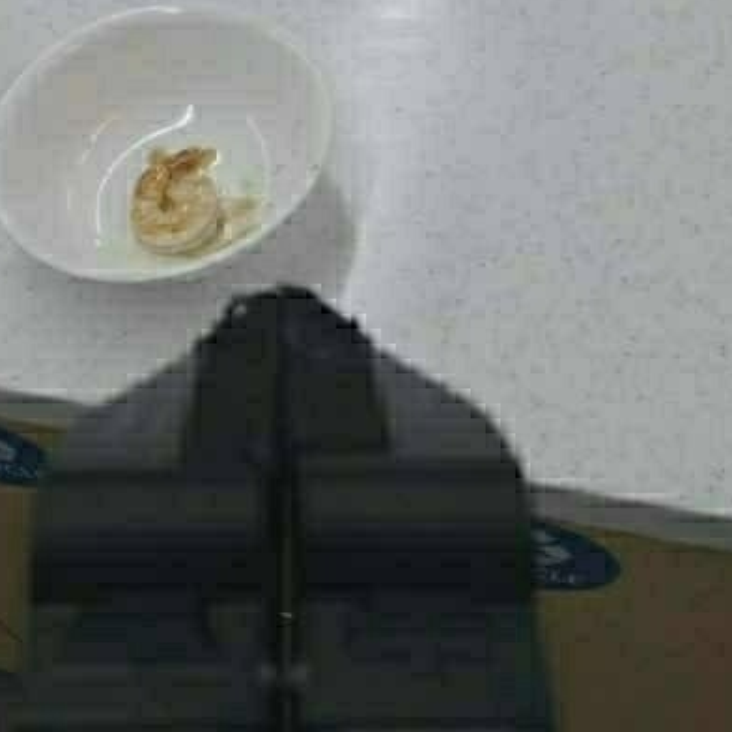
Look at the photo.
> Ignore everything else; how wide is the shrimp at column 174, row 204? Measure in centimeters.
3.5 cm
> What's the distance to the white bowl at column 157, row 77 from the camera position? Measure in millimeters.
511 mm
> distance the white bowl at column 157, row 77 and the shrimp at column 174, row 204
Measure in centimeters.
6.5 cm
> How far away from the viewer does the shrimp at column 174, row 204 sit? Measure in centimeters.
47.8 cm
